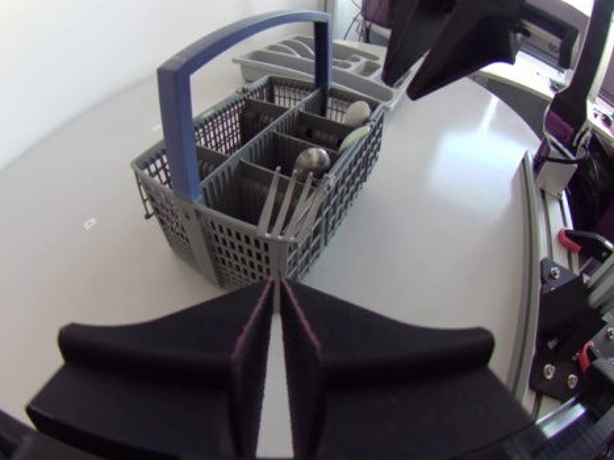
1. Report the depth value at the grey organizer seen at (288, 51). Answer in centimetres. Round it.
64 centimetres from the camera.
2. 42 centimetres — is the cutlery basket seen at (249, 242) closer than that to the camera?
yep
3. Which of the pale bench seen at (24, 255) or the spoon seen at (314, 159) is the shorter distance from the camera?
The spoon, by the look of it.
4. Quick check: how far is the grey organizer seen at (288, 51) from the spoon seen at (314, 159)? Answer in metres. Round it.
It comes to 0.57 metres.
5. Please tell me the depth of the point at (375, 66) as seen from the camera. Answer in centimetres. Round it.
Roughly 62 centimetres from the viewpoint.
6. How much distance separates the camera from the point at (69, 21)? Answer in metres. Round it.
About 0.36 metres from the camera.
